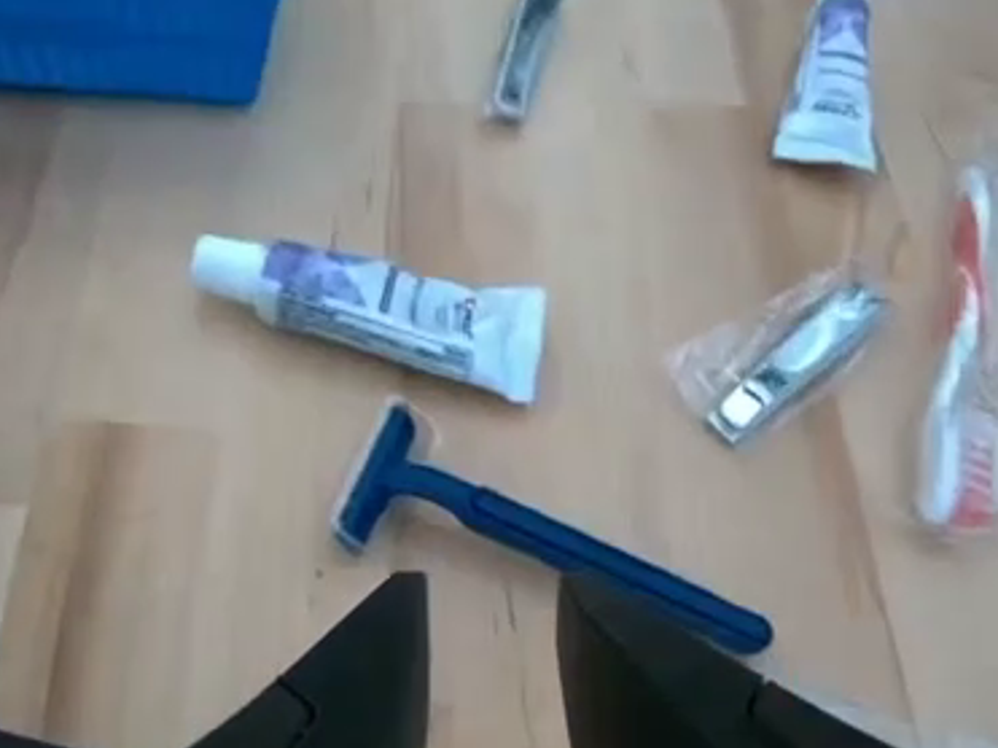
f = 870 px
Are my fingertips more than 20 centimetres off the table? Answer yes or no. no
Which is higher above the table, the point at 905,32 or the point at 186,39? the point at 186,39
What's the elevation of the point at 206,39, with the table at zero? 2.6 centimetres
